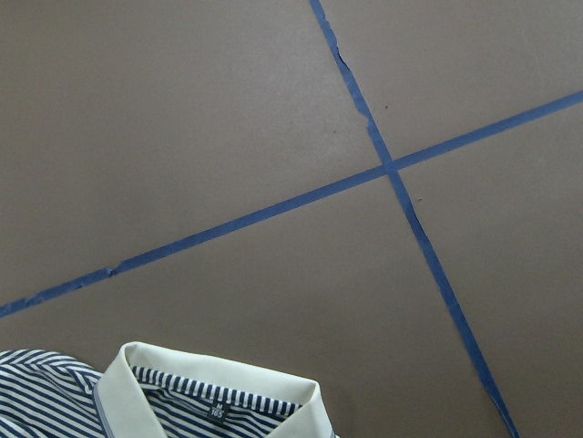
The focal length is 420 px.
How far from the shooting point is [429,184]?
0.374 m

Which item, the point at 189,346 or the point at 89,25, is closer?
the point at 189,346

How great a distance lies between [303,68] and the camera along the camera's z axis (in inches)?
16.41

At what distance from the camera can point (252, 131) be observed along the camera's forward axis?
0.402 meters

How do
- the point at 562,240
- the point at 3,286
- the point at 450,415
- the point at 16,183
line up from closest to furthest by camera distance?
the point at 450,415 < the point at 562,240 < the point at 3,286 < the point at 16,183

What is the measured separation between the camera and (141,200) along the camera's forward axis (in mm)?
391

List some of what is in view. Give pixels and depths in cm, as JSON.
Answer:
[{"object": "collar", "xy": [210, 393], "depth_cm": 33.0}]

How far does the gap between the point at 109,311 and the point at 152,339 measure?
47 mm

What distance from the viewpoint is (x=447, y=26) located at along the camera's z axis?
0.417m

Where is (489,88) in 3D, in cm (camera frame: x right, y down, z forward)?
(18.5, -12.1, 39.5)

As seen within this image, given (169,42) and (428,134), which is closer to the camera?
(428,134)

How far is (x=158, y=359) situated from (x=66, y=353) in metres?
0.085

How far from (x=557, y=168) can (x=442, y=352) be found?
19.1 cm

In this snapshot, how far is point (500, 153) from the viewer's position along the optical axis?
0.376 metres

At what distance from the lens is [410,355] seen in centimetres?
33.8

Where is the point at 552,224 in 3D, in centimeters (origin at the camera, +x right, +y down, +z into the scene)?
(22.0, 0.5, 35.6)

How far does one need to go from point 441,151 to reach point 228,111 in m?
0.204

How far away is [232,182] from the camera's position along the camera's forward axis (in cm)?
38.9
